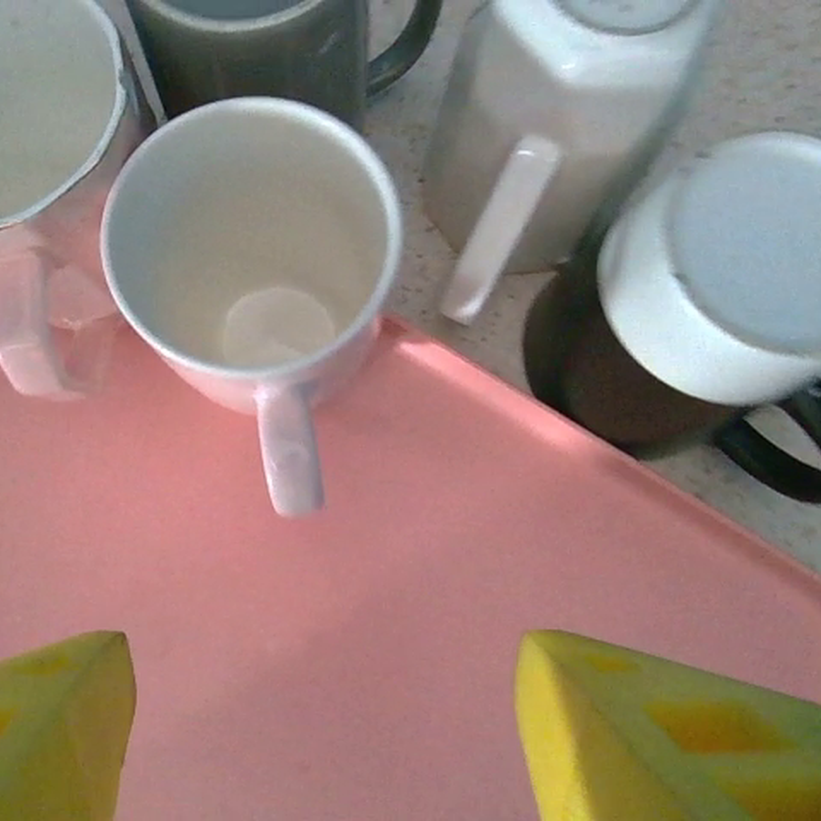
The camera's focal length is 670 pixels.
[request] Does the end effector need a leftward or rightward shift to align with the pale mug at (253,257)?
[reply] Left
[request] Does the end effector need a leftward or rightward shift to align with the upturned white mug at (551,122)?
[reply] Right
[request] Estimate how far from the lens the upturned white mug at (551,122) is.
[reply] About 20.3 cm
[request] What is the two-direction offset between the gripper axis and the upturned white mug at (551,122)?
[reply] Right 7.0 cm / up 6.3 cm
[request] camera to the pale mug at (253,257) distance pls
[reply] About 24.6 cm
